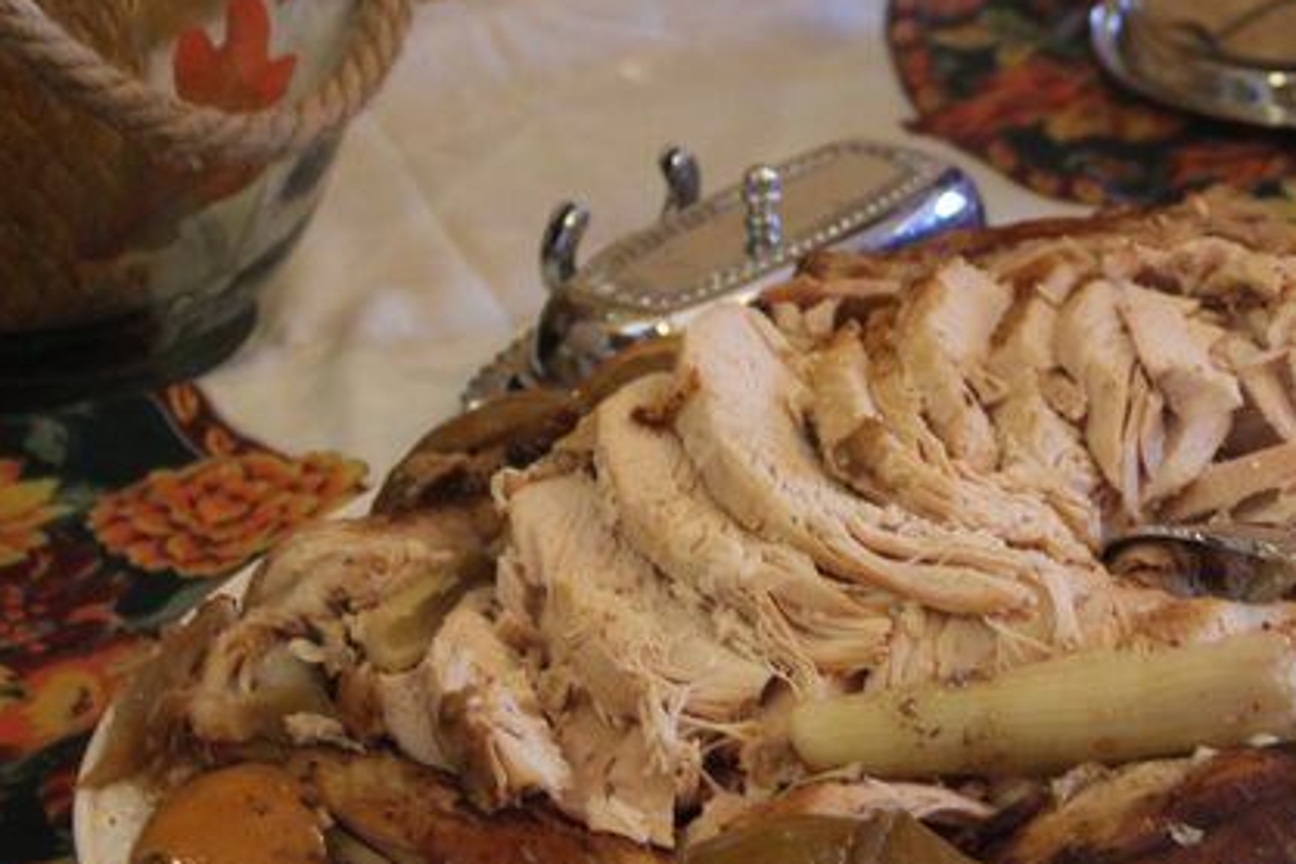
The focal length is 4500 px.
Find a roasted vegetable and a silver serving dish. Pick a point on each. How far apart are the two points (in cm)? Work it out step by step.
Roasted vegetable: at (1064, 713), depth: about 112.8 cm
Silver serving dish: at (719, 250), depth: about 143.7 cm
Offset in the image plane: about 16.8 cm
Depth offset = 143.7 - 112.8 = 30.9 cm
Straight-line distance = sqrt(offset in the image plane^2 + depth offset^2) = sqrt(16.8^2 + 30.9^2) = 35.2 cm
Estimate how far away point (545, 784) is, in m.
1.120
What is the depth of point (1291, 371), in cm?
124.0
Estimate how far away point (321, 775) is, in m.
1.134
